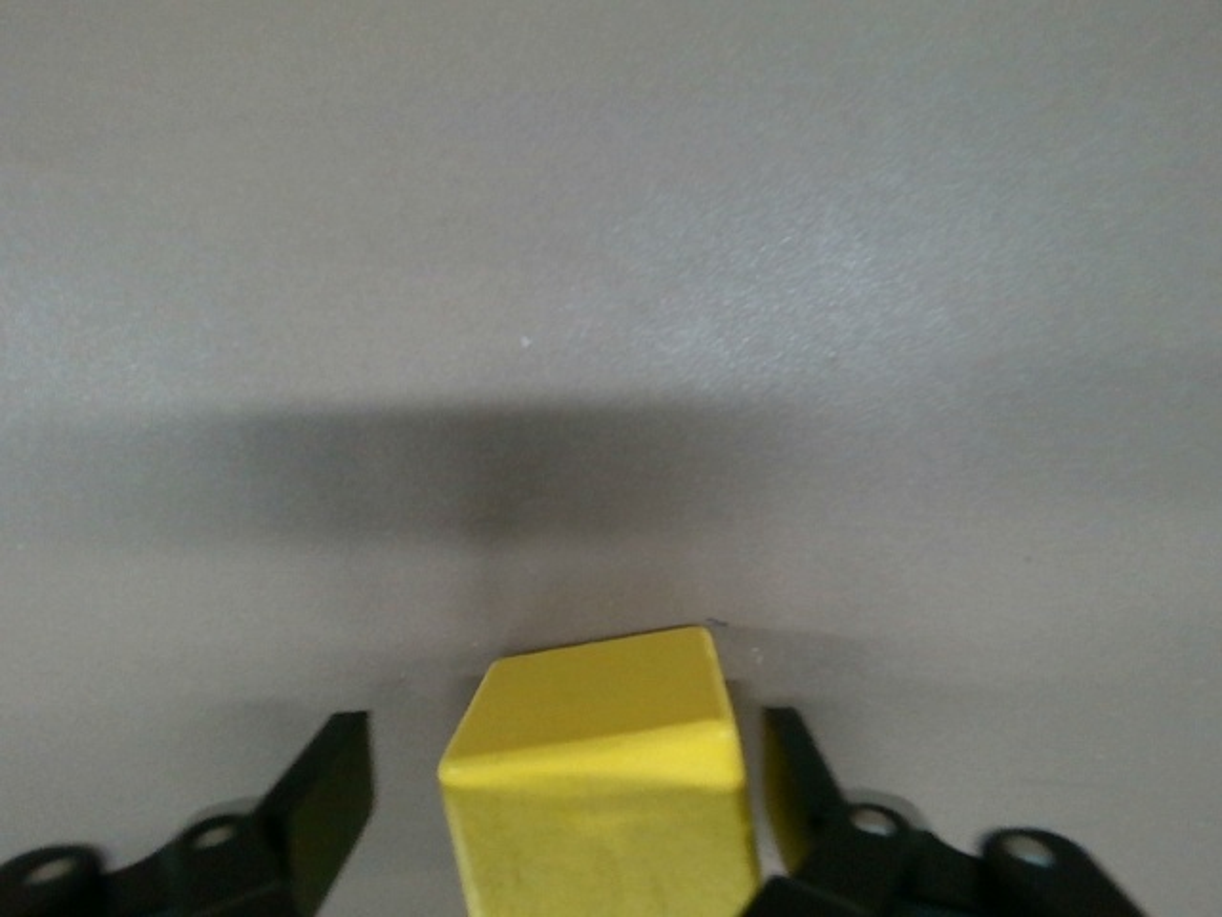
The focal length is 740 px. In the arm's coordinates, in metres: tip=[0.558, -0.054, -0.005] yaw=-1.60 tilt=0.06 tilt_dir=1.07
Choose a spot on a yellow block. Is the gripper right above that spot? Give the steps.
Yellow block: pixel (592, 772)
Spot straight below the gripper: (567, 730)
Gap right in the picture ≈ 0.009 m
Gap up in the picture ≈ 0.014 m (measured in the arm's xy plane; from this camera angle, the point appears below the landing spot)
Picture right, in the arm's axes = (cos(yaw), sin(yaw)) = (cos(-1.60), sin(-1.60)) = (-0.029, -1.000)
Picture up, in the arm's axes = (-sin(yaw), cos(yaw)) = (1.000, -0.029)
Move = gap right × picture right + gap up × picture up = 0.009 × (-0.029, -1.000) + 0.014 × (1.000, -0.029) = (0.014, -0.009) m
New position = tip + move = (0.558, -0.054) + (0.014, -0.009) = (0.572, -0.063) m
Distance to move = √(0.014² + (-0.009)²) = 0.017 m
Lined up (within 0.02 m)? 0.017 < 0.02, so yes
